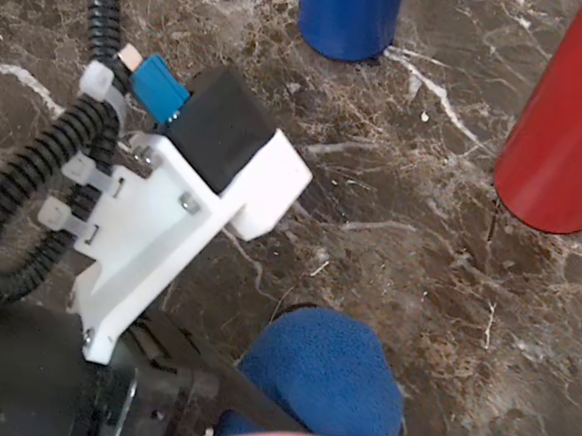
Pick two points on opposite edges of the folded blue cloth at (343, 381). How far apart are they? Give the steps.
True size ≈ 6.4 cm
Edges: (272, 323), (401, 429)
Apparent size = √((401 − 272)² + (429 − 323)²) = 167 px
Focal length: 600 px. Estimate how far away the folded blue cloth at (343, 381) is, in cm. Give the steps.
Depth = focal length × true size ÷ apparent size = 600 × 6.4 ÷ 167 = 23.0 cm
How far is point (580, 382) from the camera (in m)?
0.303
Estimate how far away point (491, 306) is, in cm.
31.9
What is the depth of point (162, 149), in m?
0.178
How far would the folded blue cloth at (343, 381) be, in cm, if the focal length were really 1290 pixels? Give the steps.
Depth = focal length × true size ÷ apparent size = 1290 × 6.4 ÷ 167 = 49.4 cm
